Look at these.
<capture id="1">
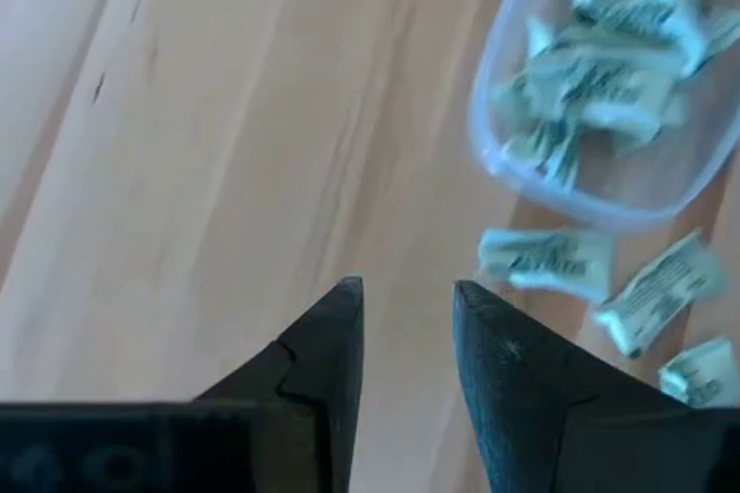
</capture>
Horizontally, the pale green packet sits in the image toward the right.
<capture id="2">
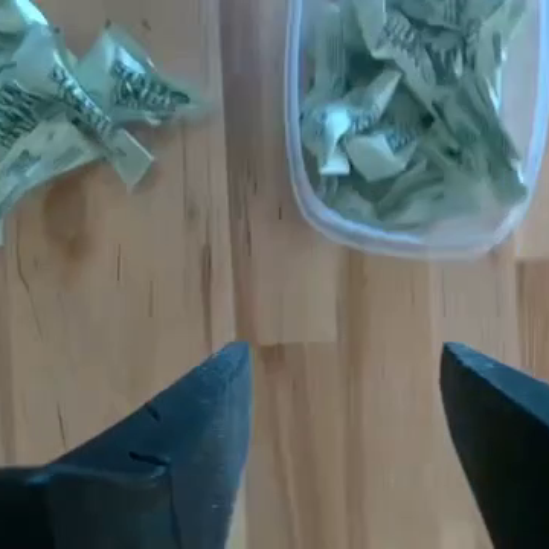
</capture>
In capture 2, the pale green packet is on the left.
